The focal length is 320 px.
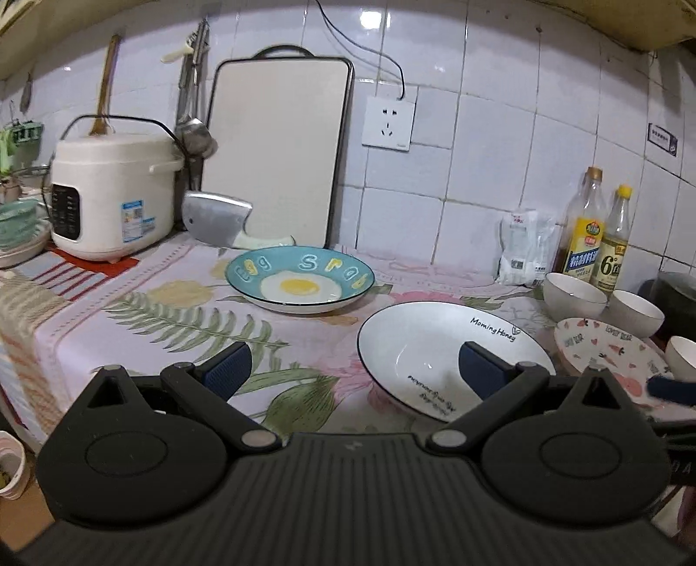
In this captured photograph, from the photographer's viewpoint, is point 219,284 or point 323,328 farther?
point 219,284

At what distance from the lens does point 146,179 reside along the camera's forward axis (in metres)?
0.458

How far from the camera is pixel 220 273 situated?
0.464 m

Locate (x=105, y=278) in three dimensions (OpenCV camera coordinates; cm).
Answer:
(-37.4, 1.5, 39.4)

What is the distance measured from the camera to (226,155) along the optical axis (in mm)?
563

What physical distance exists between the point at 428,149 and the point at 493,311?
305 millimetres

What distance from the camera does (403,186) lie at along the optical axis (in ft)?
1.905

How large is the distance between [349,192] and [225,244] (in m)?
0.249

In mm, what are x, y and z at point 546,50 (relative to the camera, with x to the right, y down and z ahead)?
(381, -423, 437)

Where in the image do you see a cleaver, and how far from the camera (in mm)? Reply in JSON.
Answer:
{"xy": [218, 218], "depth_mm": 576}

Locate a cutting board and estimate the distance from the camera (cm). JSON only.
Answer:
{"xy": [274, 153], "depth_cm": 55.2}

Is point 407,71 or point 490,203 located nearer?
point 407,71

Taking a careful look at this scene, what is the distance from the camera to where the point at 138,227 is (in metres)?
0.467

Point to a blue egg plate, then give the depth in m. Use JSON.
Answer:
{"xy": [301, 279], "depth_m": 0.469}

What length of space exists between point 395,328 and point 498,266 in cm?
36.5

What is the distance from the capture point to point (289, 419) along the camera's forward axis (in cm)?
23.2

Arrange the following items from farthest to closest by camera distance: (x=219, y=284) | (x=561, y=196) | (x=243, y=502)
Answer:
(x=561, y=196) → (x=219, y=284) → (x=243, y=502)

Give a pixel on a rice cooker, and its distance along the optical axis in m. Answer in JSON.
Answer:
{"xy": [111, 196], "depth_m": 0.398}

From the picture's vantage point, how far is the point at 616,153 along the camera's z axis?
47.6 centimetres

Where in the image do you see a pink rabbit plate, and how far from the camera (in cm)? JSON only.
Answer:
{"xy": [609, 353], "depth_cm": 33.8}

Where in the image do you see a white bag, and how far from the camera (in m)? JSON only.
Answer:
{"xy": [522, 248], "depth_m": 0.536}

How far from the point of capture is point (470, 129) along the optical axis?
52.5 centimetres

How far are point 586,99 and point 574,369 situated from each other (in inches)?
21.07
